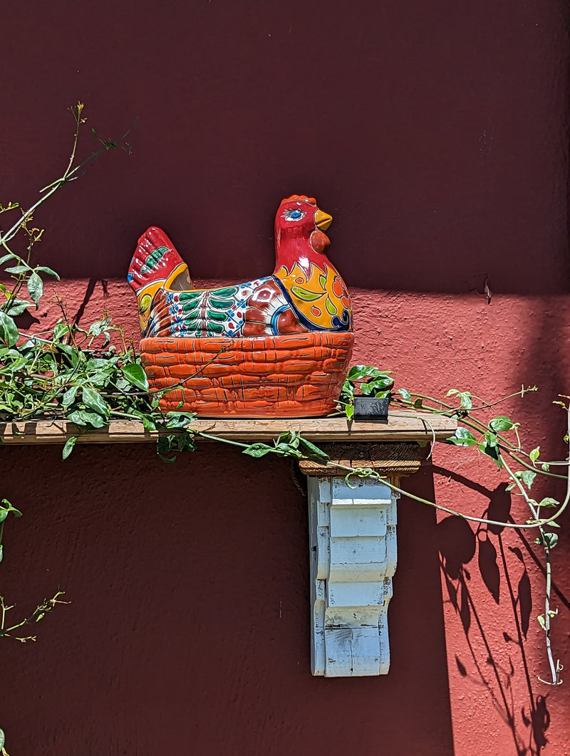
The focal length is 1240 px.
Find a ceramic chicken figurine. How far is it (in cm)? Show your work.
Pixel: (247, 326)
Opposite edges: (143, 338), (350, 314)
Span in pixels = sqrt((350 - 143)^2 + (338 - 314)^2) = 208 px
Real span: about 30.3 cm
Distance = focal length * real span / span in pixels = 1240 * 30.3 / 208 = 180.6 cm
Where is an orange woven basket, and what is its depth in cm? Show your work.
Pixel: (250, 374)
Opposite edges: (147, 375), (347, 372)
Span in pixels = sqrt((347 - 147)^2 + (375 - 372)^2) = 200 px
Real span: about 28.9 cm
Distance = focal length * real span / span in pixels = 1240 * 28.9 / 200 = 179.2 cm
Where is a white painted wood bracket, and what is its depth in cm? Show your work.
Pixel: (351, 575)
Opposite edges: (348, 677), (353, 478)
Span in pixels = sqrt((353 - 348)^2 + (677 - 478)^2) = 199 px
Real span: about 30.2 cm
Distance = focal length * real span / span in pixels = 1240 * 30.2 / 199 = 188.2 cm
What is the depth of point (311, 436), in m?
1.781
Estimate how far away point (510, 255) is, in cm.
208.3
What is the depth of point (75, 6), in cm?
205.2
